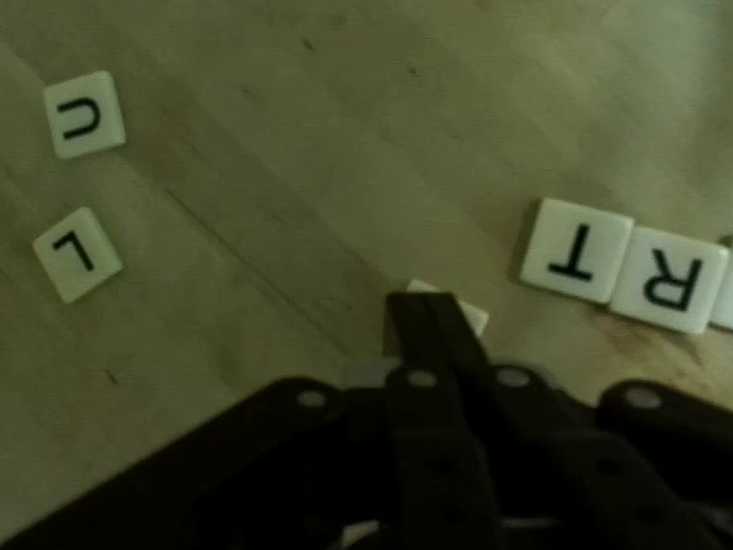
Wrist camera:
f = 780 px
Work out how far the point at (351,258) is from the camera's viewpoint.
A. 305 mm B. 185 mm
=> B
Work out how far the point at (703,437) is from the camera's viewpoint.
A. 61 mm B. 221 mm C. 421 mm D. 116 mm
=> D
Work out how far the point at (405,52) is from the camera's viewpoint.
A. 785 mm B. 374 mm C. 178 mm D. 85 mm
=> C
